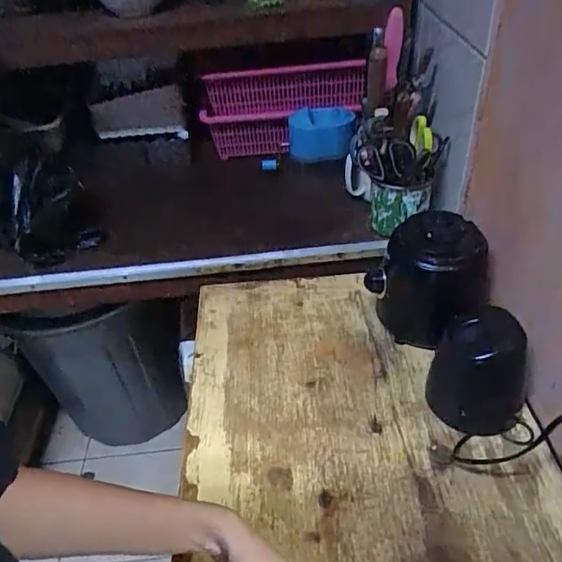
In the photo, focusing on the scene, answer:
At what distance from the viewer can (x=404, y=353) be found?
715 mm

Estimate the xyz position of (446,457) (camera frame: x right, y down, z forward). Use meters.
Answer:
(0.196, 0.209, 0.588)

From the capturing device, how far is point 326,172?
3.171 ft

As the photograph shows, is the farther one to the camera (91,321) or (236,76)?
(91,321)

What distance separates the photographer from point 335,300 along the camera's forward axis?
0.786 meters

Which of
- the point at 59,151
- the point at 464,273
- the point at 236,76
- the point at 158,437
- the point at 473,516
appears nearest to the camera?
the point at 473,516

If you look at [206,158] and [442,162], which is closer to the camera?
[442,162]

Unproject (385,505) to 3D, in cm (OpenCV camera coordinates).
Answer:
(11.7, 25.0, 55.4)

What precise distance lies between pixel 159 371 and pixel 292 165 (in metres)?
0.748

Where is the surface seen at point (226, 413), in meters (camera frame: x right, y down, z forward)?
(-0.073, 0.176, 0.659)

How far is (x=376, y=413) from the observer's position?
0.646 m

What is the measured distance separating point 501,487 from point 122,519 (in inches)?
16.13

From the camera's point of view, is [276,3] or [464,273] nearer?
[464,273]

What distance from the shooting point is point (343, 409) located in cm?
65.4

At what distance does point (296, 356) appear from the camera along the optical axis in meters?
0.730

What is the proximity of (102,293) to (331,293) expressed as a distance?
1.315ft

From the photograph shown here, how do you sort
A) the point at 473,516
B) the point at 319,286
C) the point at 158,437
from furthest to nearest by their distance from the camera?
the point at 158,437 → the point at 319,286 → the point at 473,516

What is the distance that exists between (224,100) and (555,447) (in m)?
0.811

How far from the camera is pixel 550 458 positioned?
58.0 cm

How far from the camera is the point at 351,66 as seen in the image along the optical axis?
0.959m

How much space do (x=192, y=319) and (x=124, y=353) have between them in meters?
0.217

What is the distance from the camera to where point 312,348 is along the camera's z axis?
73.6 cm

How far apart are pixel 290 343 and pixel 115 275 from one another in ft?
1.063
